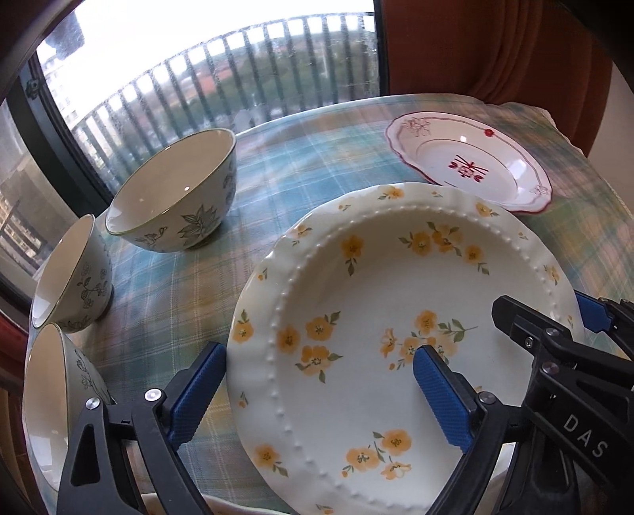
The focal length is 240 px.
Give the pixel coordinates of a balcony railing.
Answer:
(217, 71)

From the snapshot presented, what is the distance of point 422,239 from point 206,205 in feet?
0.451

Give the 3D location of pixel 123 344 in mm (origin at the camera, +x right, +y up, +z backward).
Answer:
(-167, -57, -151)

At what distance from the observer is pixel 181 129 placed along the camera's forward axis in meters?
1.318

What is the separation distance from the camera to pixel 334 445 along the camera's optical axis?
94 mm

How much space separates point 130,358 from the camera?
0.474ft

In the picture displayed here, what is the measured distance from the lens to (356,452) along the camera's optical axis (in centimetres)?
9.4

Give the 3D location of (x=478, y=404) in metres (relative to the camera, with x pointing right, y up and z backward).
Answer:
(0.054, -0.043, -0.062)

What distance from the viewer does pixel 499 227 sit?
0.118 metres

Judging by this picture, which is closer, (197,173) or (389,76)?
(197,173)

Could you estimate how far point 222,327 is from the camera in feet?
0.491

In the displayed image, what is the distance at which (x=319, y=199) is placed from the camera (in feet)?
0.648

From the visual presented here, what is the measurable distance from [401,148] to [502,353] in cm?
17.2

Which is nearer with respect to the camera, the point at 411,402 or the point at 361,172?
the point at 411,402

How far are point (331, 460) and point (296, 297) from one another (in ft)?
0.267

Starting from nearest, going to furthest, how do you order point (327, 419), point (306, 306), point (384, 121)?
point (327, 419)
point (306, 306)
point (384, 121)

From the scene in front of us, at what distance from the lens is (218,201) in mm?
151

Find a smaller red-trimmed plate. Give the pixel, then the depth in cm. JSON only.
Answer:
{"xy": [467, 162], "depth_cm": 20.0}

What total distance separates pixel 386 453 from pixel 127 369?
0.194m
